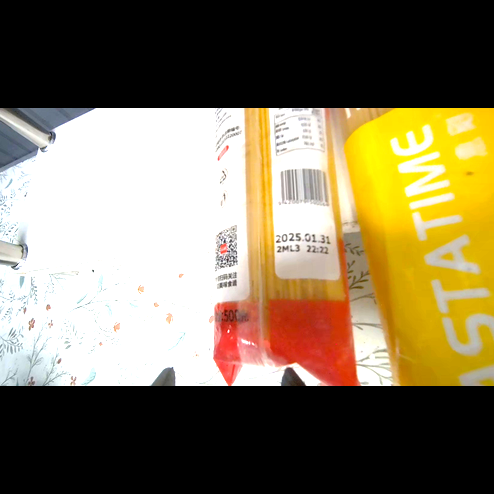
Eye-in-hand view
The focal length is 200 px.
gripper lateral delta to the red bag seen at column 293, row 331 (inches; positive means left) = -1.3
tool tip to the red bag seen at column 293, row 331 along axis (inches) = 0.4
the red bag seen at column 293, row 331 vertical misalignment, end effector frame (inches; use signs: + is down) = -0.7
